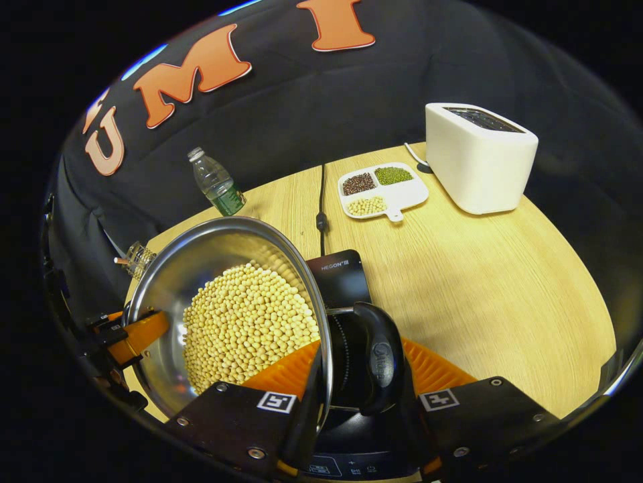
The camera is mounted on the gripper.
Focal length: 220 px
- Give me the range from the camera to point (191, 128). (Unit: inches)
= 17.3
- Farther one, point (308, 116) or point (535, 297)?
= point (308, 116)
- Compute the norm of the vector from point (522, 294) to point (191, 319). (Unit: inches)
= 14.9
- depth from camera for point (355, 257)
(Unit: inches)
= 9.1
